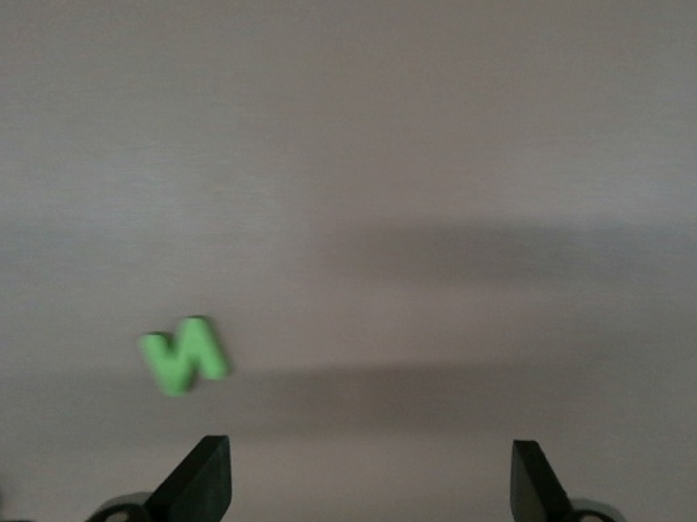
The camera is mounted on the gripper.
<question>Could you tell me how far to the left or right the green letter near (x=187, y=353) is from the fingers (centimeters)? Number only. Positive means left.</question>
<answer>9.3</answer>
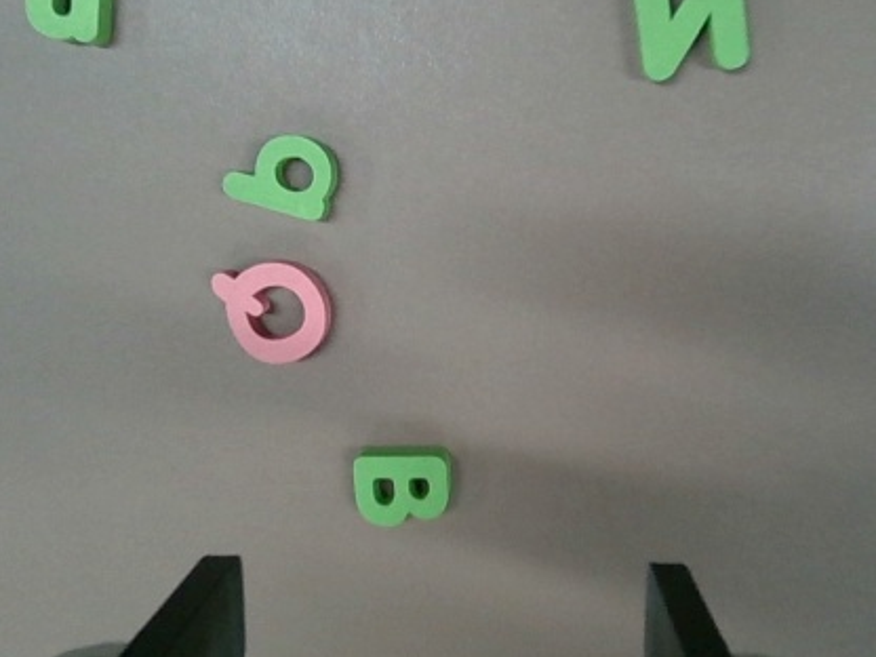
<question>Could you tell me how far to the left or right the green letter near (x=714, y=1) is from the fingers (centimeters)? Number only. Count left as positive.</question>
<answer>-7.2</answer>
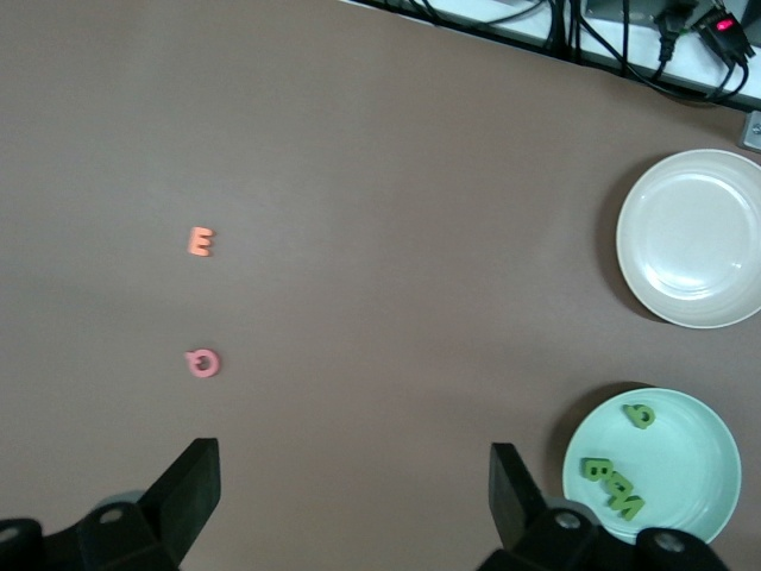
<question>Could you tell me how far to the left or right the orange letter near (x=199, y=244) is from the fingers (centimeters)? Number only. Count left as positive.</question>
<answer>20.2</answer>
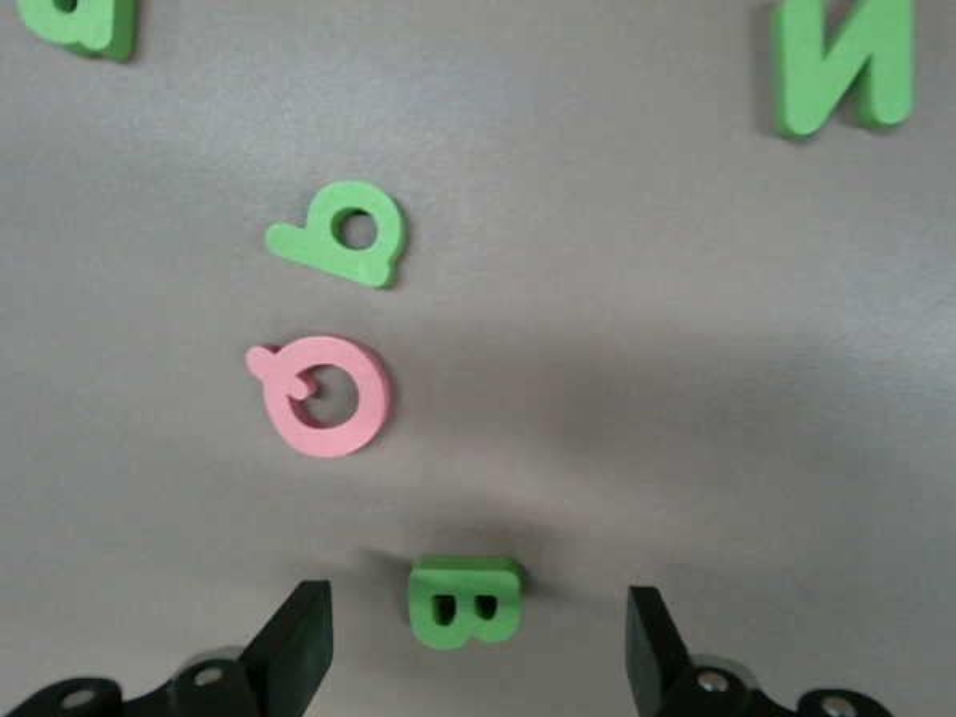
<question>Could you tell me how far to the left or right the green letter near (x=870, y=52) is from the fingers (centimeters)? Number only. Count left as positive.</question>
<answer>-9.4</answer>
